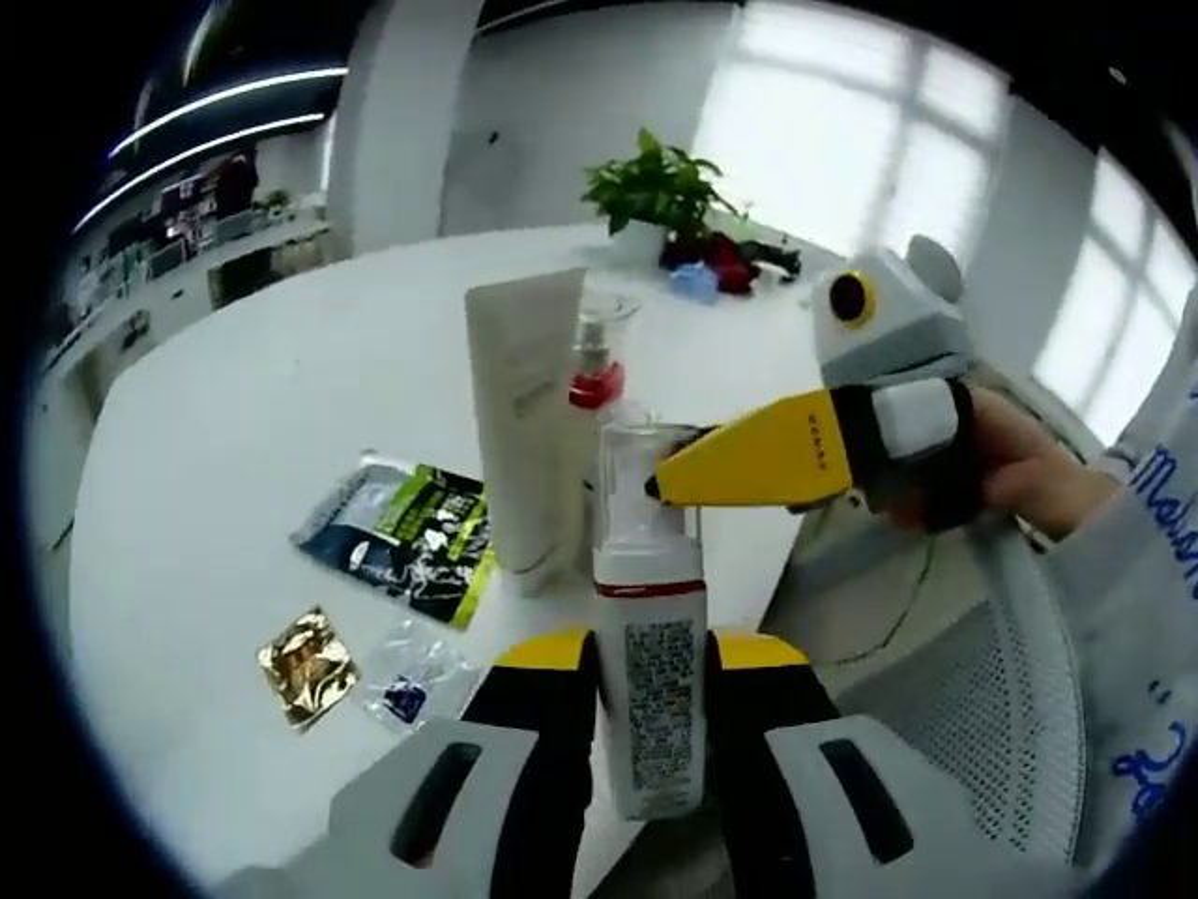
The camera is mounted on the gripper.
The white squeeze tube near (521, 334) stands 0.183 m high.
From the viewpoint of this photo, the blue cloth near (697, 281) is 0.779 m away.
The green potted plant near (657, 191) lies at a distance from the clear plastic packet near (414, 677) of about 0.965 m.
